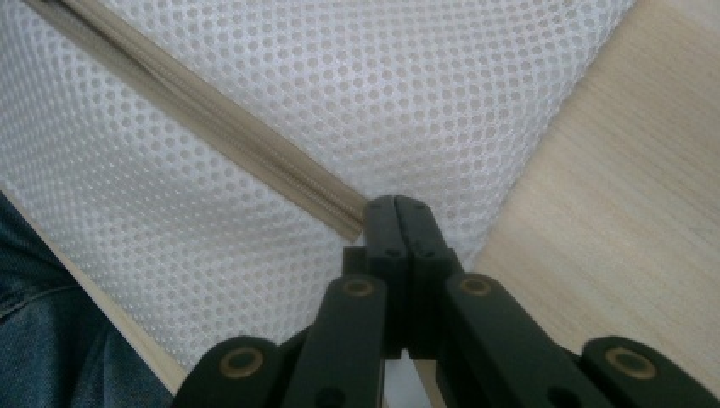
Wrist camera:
From the viewpoint, the point at (x=138, y=186) is farther than the point at (x=496, y=296) by approximately 51 mm.
From the viewpoint, the point at (x=85, y=317) is farther than the point at (x=693, y=271) by approximately 103 mm.
Measured from the camera, the zipper at (x=230, y=128) is 113 mm away.
Measured from the camera, the closer of the point at (x=342, y=368) and the point at (x=596, y=235) is the point at (x=342, y=368).
Along the camera's viewing axis, the point at (x=262, y=276) is 98 mm out.
The 3D distance between the point at (x=85, y=317) and the zipper at (x=230, y=128) comes to 172 mm.
